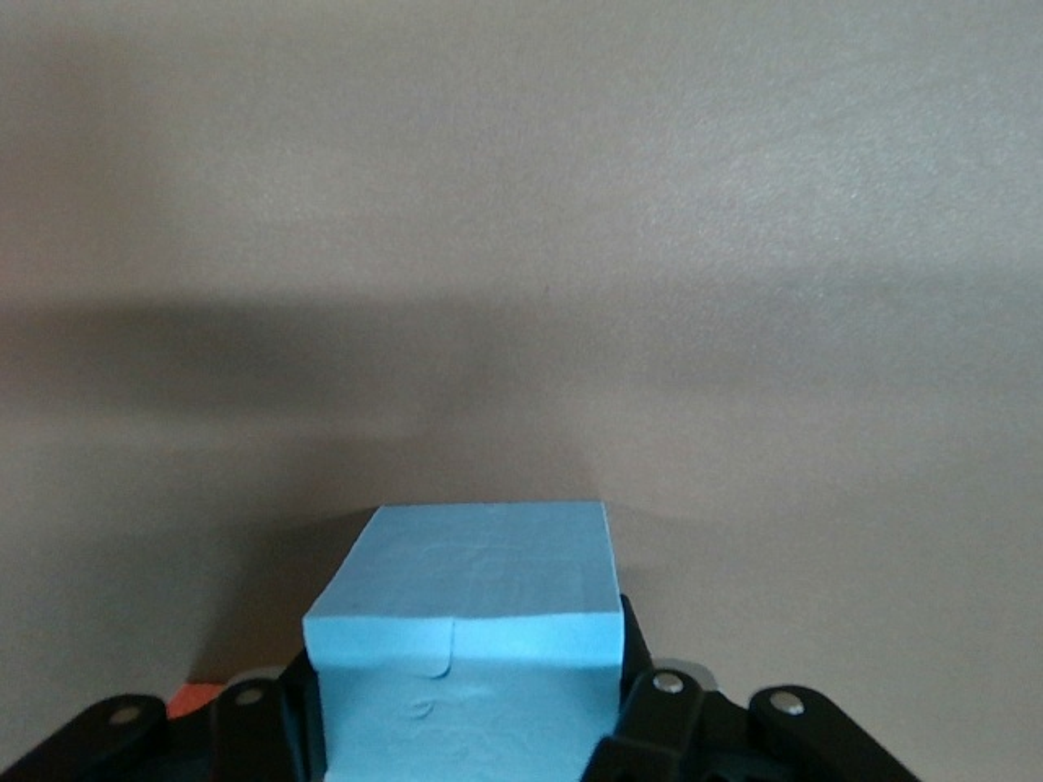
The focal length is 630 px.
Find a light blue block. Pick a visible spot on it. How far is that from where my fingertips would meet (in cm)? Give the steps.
Where the fingertips would meet: pixel (484, 623), depth: about 16.4 cm
Light blue block: pixel (465, 628), depth: about 11.3 cm
Ahead = object depth - fingertip depth = 11.3 - 16.4 = -5.1 cm
Right of the fingertips: about 0.0 cm
Down from the fingertips: about -1.8 cm
Total distance = sqrt(ahead^2 + right^2 + down^2) = sqrt((-5.1)^2 + 0.0^2 + (-1.8)^2) = 5.4 cm
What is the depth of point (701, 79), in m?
0.146
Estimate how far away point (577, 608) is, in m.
0.115
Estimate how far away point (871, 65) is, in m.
0.144
